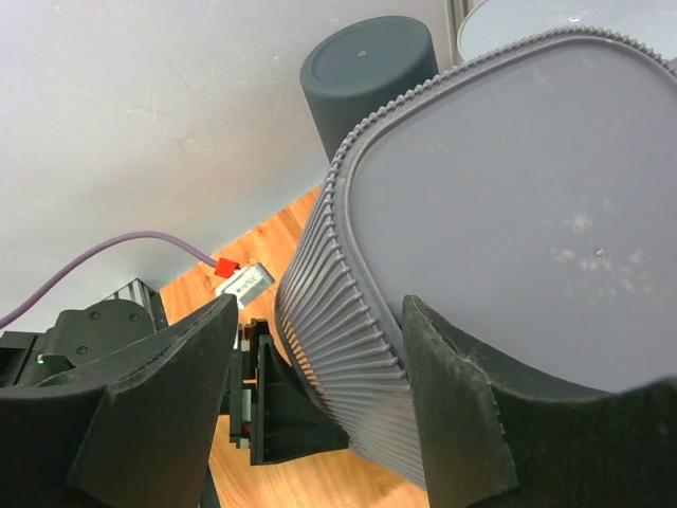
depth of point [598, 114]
Around 19.4 centimetres

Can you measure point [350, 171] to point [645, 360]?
Around 14.8 centimetres

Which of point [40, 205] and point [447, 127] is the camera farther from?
Point [40, 205]

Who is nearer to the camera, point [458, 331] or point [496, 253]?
Point [458, 331]

